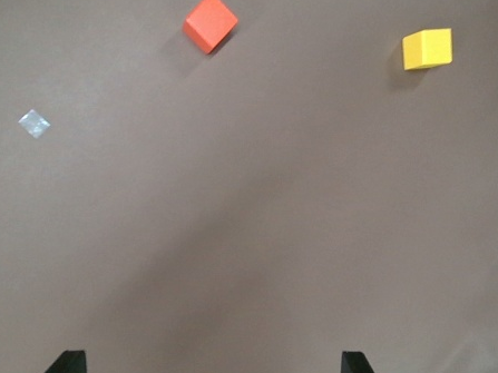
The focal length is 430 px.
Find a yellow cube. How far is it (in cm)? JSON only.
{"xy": [429, 47], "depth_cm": 62.0}
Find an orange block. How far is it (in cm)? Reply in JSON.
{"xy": [211, 20], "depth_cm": 54.0}
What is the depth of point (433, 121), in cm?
69.4
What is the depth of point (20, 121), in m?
0.55
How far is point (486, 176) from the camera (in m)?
0.73
